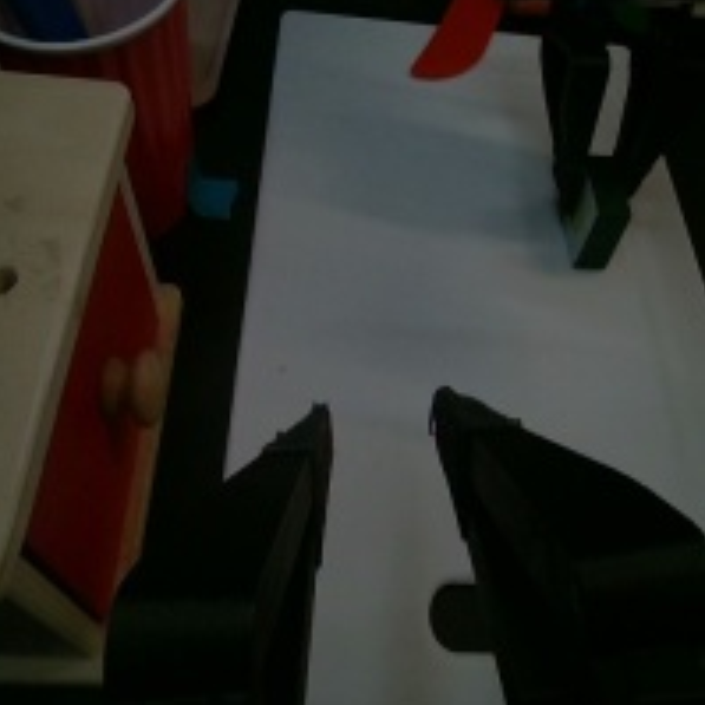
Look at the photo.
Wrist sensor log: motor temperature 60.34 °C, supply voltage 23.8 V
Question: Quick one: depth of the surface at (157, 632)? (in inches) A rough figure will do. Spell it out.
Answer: three inches

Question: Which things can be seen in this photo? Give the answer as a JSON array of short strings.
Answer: ["black gripper fingers", "white board", "wooden box with a red front and round knob", "red container", "piece of blue tape", "red blade-like object", "second black gripper", "dark green block"]

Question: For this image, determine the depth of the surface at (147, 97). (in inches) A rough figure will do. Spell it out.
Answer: ten inches

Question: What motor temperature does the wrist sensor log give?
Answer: 60.34 °C

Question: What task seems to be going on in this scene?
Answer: Robot gripper handling a small block

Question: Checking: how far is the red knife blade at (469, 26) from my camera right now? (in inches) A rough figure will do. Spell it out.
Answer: sixteen inches

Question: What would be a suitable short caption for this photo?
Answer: Two robot grippers over a white board

